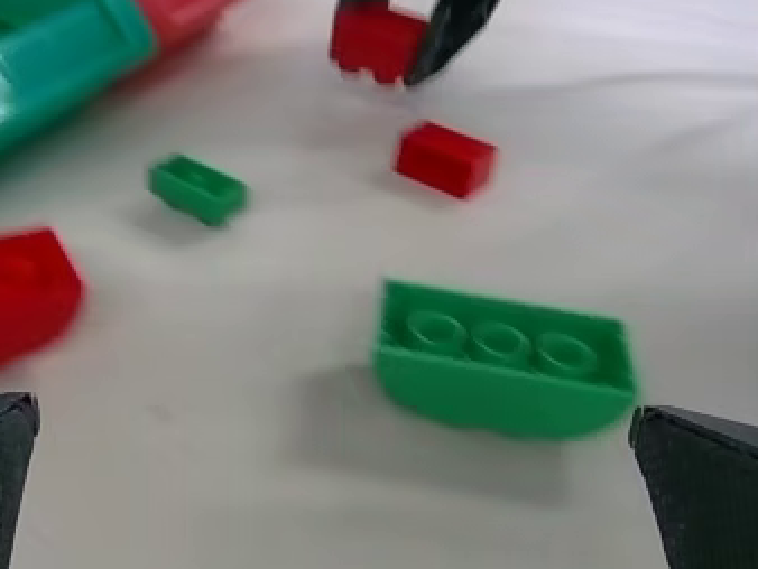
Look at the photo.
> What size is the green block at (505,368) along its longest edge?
Around 6.1 cm long.
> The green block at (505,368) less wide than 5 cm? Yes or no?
yes
